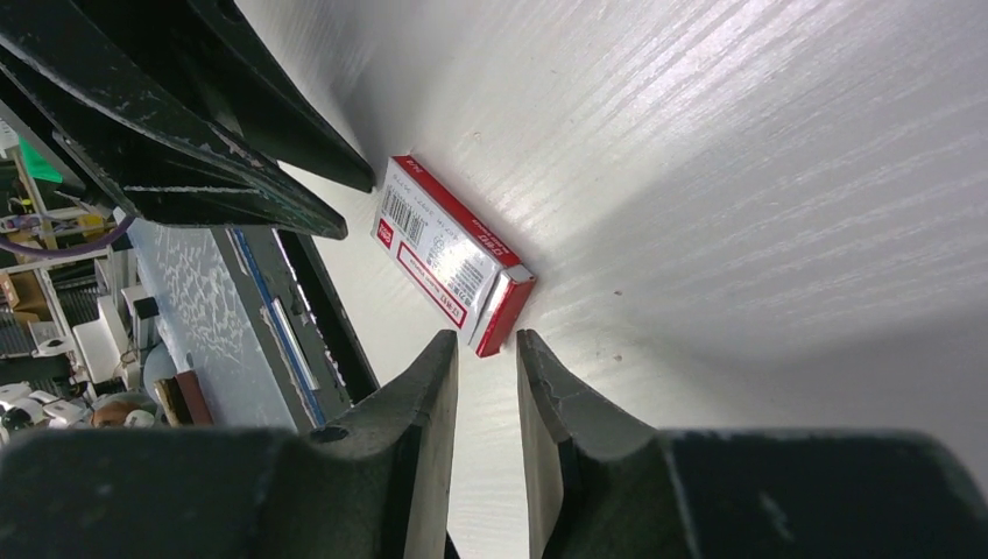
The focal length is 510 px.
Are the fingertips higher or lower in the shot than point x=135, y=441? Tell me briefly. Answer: The fingertips are higher in the shot.
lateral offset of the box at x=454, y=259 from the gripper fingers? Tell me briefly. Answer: 0.4 in left, roughly.
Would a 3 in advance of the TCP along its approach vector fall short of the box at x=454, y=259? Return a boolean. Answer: false
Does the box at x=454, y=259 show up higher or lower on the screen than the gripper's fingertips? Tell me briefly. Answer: The box at x=454, y=259 is higher in the photo.
